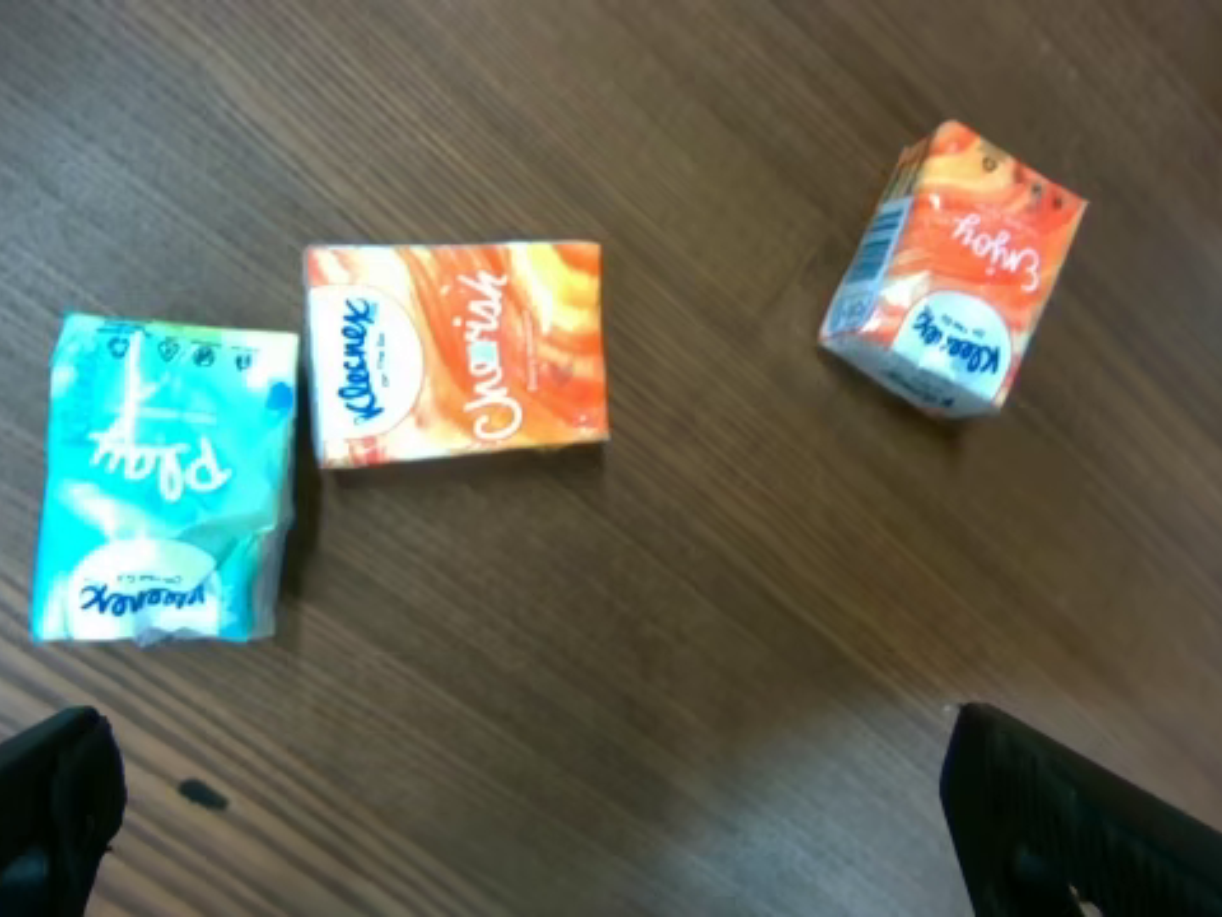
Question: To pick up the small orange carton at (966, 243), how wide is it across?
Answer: 5.5 cm, roughly.

